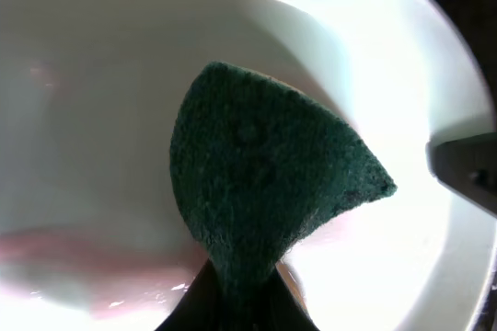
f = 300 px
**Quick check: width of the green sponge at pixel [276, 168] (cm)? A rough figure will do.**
about 5 cm

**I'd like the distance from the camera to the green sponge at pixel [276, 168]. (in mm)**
about 76 mm

